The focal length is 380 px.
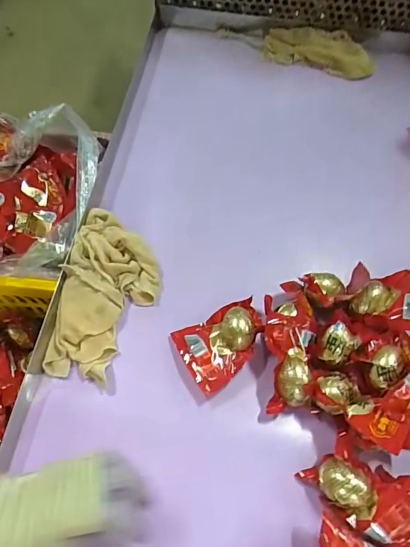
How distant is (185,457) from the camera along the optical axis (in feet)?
1.48

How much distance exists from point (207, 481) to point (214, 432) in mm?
54

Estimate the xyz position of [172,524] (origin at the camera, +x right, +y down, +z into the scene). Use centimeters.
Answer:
(-3.6, 27.9, 42.8)

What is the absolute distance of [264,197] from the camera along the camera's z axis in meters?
1.02

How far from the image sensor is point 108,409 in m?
0.47

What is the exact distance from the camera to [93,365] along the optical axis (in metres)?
0.48

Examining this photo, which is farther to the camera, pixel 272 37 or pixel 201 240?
pixel 201 240

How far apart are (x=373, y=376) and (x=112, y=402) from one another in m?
0.32

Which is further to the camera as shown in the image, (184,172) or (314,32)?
(184,172)

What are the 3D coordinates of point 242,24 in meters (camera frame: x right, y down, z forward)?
(0.077, -0.507, 0.783)

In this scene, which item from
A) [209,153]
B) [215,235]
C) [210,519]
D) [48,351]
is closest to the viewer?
[210,519]

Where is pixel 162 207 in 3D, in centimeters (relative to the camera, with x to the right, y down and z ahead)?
(-11.3, -17.7, 102.9)

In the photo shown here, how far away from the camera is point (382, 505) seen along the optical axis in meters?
0.39

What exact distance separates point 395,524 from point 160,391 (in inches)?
11.08

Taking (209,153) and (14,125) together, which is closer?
(14,125)

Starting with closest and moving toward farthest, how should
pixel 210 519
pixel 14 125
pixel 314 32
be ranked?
pixel 210 519, pixel 14 125, pixel 314 32

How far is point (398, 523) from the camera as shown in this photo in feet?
1.25

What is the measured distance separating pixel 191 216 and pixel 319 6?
0.54 metres

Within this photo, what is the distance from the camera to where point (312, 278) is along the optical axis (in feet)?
1.66

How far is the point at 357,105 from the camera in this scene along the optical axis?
82.3 centimetres

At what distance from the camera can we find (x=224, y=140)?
903mm

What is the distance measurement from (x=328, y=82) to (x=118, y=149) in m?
0.46
